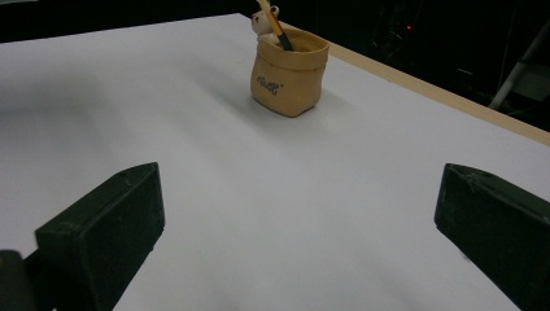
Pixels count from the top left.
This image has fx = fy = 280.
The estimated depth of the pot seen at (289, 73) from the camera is 11.4 inches.
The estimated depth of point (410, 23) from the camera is 69.0 inches.
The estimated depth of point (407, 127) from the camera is 12.7 inches.
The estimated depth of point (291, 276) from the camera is 7.1 inches.
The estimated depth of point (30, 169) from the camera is 9.4 inches.
